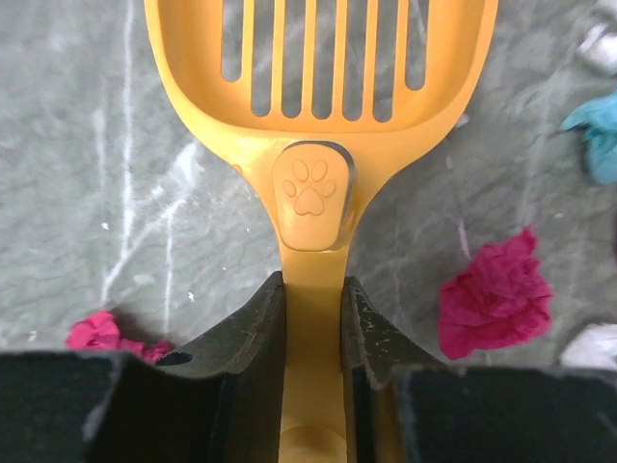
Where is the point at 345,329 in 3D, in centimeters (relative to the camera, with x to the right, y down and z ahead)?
(1.1, 2.7, 11.6)

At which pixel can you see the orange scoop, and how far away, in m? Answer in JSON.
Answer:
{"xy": [313, 145], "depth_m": 0.109}

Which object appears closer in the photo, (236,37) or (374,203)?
(236,37)

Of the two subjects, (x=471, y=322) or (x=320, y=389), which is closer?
(x=320, y=389)

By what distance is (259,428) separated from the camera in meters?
0.10

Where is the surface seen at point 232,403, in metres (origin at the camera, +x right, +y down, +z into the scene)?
(-0.013, 0.030, 0.072)

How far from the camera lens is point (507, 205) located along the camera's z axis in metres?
0.18

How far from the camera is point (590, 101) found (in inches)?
6.15

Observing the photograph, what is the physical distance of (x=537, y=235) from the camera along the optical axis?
17.7 cm

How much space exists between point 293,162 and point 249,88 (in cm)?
5.5

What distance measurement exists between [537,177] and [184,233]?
158 millimetres

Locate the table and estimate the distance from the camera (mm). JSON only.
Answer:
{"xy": [24, 193], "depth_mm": 195}

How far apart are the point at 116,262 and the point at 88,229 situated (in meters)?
0.02

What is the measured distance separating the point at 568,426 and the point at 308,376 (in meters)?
0.11

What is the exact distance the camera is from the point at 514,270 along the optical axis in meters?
0.15

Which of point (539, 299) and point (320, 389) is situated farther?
point (539, 299)

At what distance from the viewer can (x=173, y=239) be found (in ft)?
0.63

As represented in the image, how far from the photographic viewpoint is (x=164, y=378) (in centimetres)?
4.5

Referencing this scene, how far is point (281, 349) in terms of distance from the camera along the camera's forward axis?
0.417 feet
